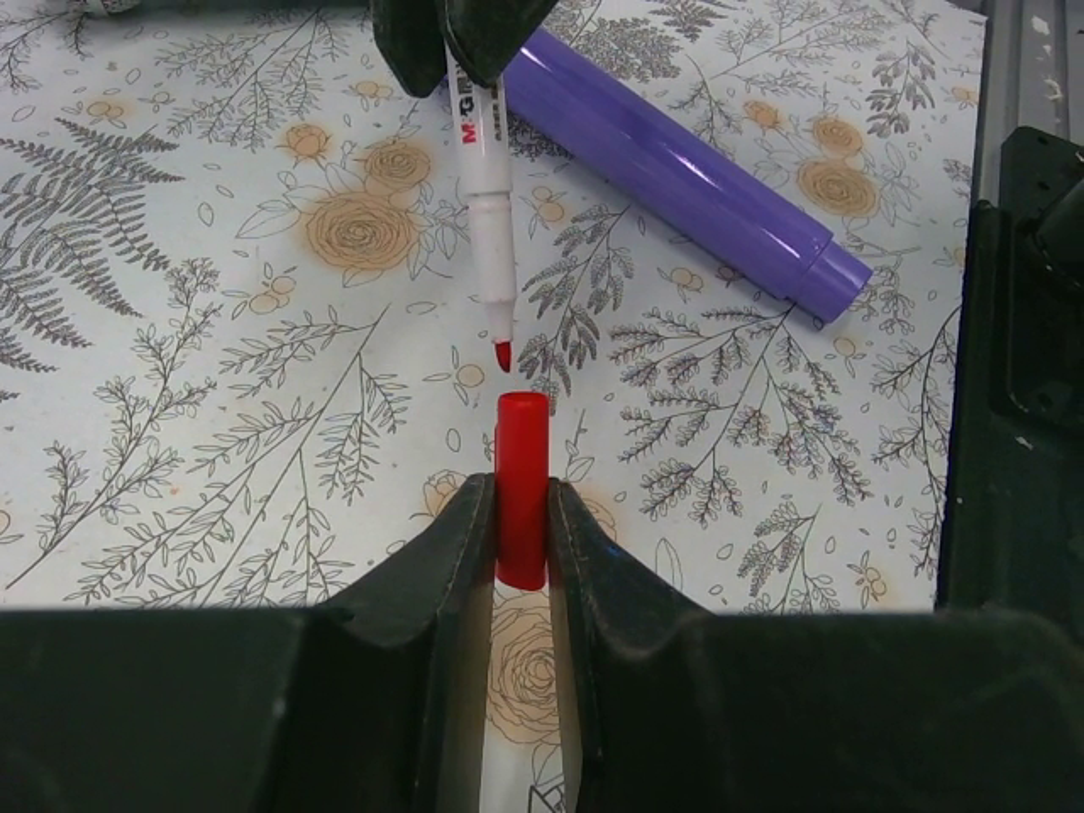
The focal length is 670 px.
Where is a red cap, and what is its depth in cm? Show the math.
Position in the image: (522, 483)
Opposite edges: (519, 588), (523, 392)
Span in pixels = √((523 − 519)² + (588 − 392)²) = 196 px
Physical span ≈ 4.3 cm
Depth = focal length × physical span / span in pixels = 670 × 4.3 / 196 = 14.7 cm
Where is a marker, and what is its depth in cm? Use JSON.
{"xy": [481, 187], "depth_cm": 12.6}
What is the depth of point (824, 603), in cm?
20.5
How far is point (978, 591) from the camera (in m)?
0.215
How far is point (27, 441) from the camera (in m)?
0.195
